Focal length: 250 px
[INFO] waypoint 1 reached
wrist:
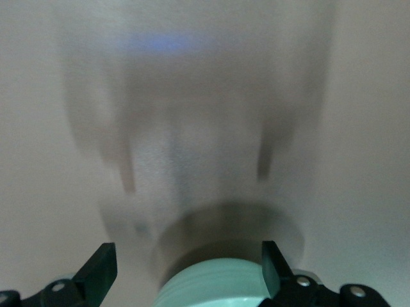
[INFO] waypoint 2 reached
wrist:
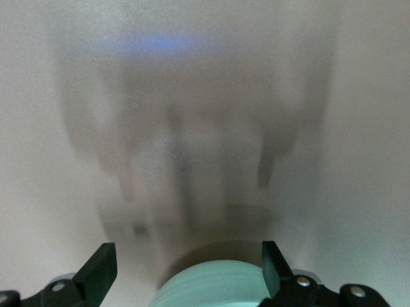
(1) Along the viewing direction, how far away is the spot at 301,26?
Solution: around 13.3 centimeters
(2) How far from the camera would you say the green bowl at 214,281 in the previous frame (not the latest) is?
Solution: around 16.8 centimeters
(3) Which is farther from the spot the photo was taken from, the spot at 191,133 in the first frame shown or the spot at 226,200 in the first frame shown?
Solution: the spot at 226,200 in the first frame shown
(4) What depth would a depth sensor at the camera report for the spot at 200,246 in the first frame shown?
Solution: around 20.6 centimeters
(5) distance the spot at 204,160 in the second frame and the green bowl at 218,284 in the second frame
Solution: around 8.2 centimeters
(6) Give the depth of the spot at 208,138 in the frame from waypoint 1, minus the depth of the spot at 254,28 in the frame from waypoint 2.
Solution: 3.4 centimeters
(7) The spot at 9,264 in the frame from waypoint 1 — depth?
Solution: around 19.7 centimeters
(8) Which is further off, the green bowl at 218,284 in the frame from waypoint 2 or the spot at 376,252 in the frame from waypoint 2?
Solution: the spot at 376,252 in the frame from waypoint 2
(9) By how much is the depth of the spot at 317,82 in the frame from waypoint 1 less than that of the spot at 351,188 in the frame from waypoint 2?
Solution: 3.1 centimeters
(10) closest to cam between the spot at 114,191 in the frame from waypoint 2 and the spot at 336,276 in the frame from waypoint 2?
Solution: the spot at 114,191 in the frame from waypoint 2
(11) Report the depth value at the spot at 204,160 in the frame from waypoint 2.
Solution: around 16.5 centimeters
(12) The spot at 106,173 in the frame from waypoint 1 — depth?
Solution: around 17.0 centimeters
